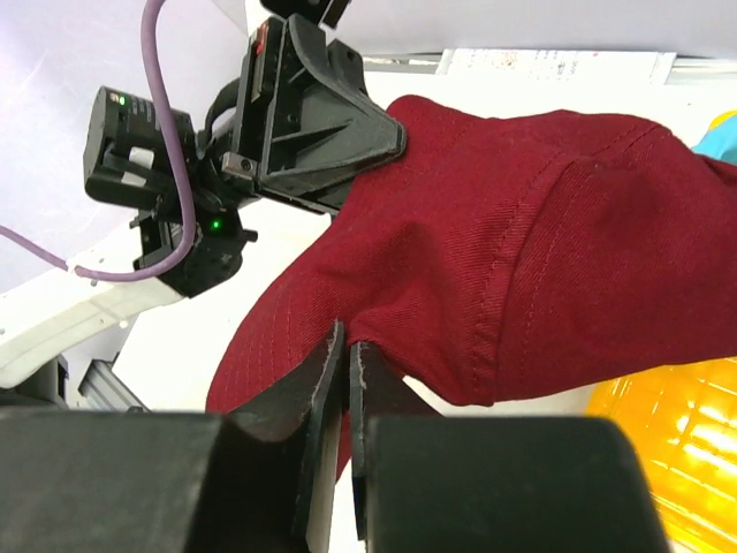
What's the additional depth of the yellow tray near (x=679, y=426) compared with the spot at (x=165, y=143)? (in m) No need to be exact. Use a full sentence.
The front-to-back separation from the spot at (x=165, y=143) back to the yellow tray near (x=679, y=426) is 0.13 m.
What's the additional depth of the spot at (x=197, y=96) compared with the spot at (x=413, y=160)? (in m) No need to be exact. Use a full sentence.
The front-to-back separation from the spot at (x=413, y=160) back to the spot at (x=197, y=96) is 0.71 m.
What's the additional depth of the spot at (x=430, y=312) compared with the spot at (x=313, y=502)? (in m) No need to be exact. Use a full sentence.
The front-to-back separation from the spot at (x=313, y=502) back to the spot at (x=430, y=312) is 0.08 m.
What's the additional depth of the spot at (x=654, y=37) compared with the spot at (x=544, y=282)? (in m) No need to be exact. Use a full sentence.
The front-to-back separation from the spot at (x=544, y=282) back to the spot at (x=654, y=37) is 0.40 m.
